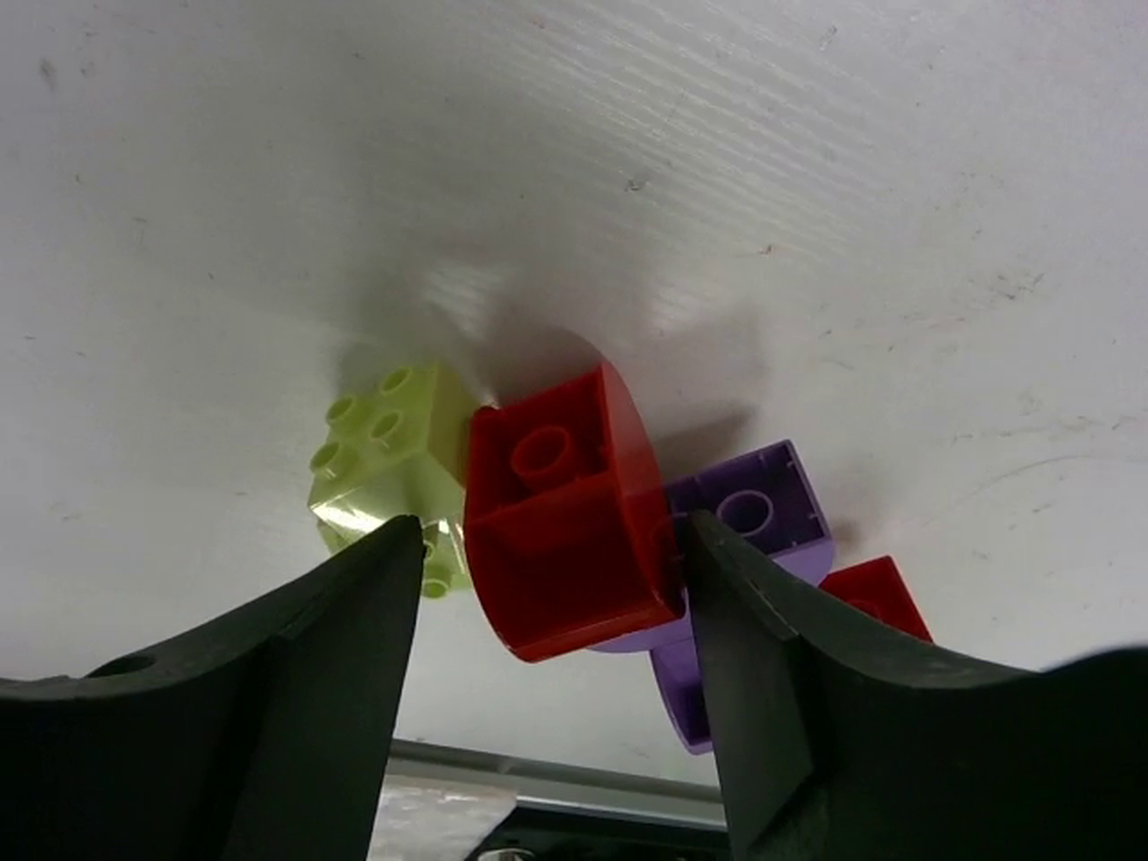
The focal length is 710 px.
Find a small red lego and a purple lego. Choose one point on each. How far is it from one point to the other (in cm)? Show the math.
Small red lego: pixel (567, 515), depth ≈ 12.9 cm
Purple lego: pixel (759, 494), depth ≈ 15.8 cm
Difference across the image ≈ 4.2 cm
Depth difference = 15.8 - 12.9 = 2.9 cm
Straight-line distance = √(difference across the image² + depth difference²) = √(4.2² + 2.9²) = 5.1 cm
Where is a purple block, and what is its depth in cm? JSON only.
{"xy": [675, 659], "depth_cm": 16.9}
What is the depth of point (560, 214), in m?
0.144
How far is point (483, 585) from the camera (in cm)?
13.1
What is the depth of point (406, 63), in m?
0.123
